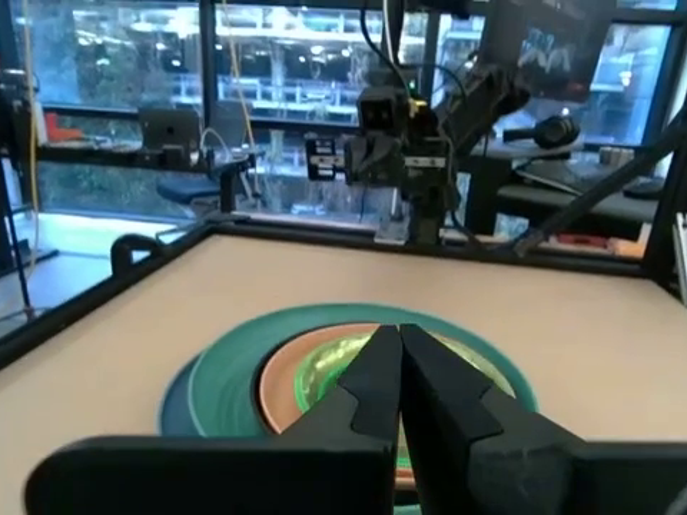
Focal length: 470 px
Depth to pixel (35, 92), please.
2080 mm
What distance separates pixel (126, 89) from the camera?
3318 mm
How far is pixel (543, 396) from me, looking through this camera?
401 mm
